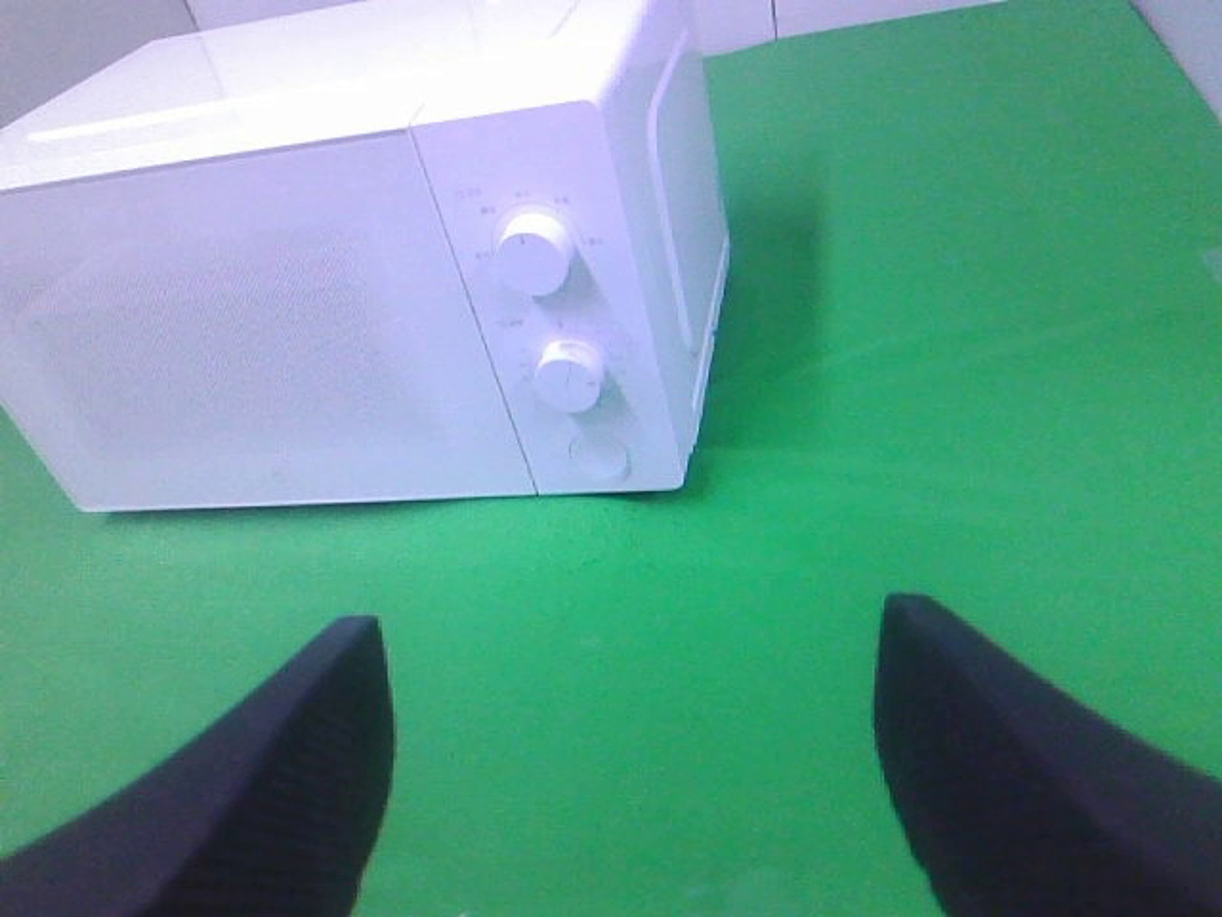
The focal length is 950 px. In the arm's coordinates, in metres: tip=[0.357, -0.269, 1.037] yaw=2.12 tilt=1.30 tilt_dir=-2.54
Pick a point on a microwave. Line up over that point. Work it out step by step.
Microwave: pixel (365, 287)
Where the gripper would land: below the image
Error right in the image: about -0.142 m
Error up in the image: about 0.367 m
Image right, in the arm's axes = (cos(yaw), sin(yaw)) = (cos(2.12), sin(2.12)) = (-0.522, 0.853)
Image up, in the arm's axes = (-sin(yaw), cos(yaw)) = (-0.853, -0.522)
Move = error right * image right + error up * image up = -0.142 * (-0.522, 0.853) + 0.367 * (-0.853, -0.522) = (-0.239, -0.313) m
Target = tip + move = (0.357, -0.269) + (-0.239, -0.313) = (0.118, -0.582) m
Distance to move = sqrt((-0.239)^2 + (-0.313)^2) = 0.394 m
Lined up before moving (within 0.02 m)? 0.394 >= 0.02, so no
